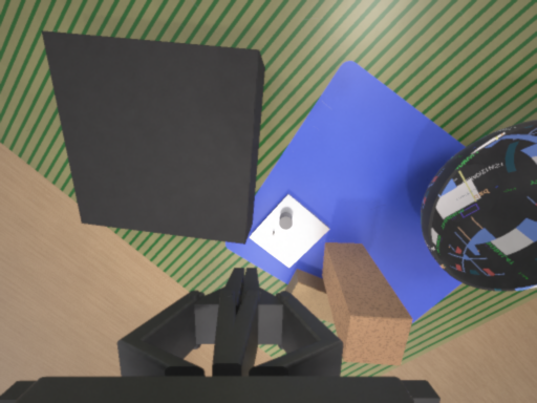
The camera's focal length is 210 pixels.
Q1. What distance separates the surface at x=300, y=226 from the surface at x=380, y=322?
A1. about 0.128 metres

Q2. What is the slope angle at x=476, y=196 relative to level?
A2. about 0°

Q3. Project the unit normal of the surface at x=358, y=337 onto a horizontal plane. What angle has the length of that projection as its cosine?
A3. about 90°

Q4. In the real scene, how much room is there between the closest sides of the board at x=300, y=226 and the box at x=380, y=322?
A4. about 0.012 metres

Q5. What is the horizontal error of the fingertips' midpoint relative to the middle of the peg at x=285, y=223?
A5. about 0.030 metres

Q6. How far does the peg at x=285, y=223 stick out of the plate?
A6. about 0.015 metres

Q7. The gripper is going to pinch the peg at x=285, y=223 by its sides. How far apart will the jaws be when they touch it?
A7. about 0.017 metres

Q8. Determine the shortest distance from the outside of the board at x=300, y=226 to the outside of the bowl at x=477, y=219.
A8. about 0.093 metres

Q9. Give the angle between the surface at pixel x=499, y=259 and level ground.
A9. about 58°

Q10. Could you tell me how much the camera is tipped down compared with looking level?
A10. about 71°

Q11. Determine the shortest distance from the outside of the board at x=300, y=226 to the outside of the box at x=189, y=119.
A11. about 0.007 metres

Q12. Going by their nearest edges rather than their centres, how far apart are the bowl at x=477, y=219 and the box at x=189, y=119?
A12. about 0.167 metres

